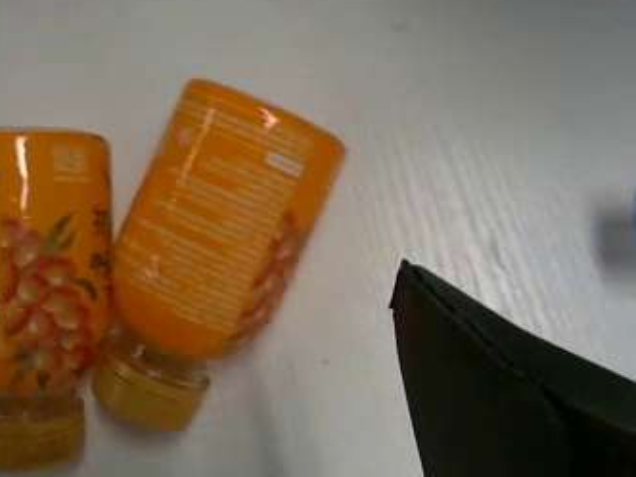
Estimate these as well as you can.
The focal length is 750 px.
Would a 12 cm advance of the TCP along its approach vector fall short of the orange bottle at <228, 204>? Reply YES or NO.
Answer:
NO
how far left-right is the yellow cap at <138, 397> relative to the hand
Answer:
left by 2.3 cm
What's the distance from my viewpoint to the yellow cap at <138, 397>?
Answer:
25.7 cm
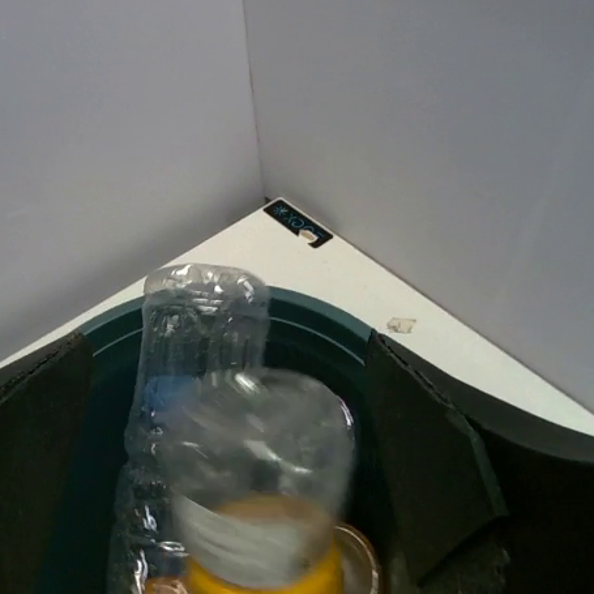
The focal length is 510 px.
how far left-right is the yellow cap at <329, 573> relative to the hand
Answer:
right by 5.4 cm
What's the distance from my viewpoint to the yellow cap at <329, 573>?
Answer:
30.0 cm
